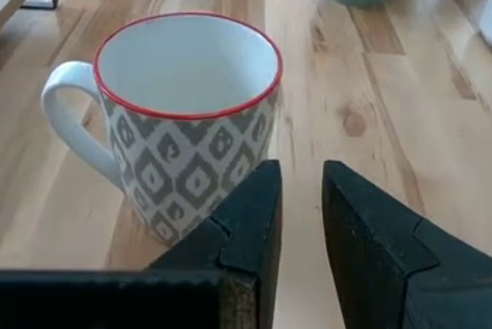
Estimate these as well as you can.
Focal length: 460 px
<question>By how much should the gripper move forward to bring its tips level with the mug?
A) 0.035 m B) 0.122 m C) 0.066 m</question>
<answer>C</answer>
<question>How far left/right must the TCP travel to sit in line with the mug?
A) 0.041 m right B) 0.041 m left</question>
<answer>B</answer>
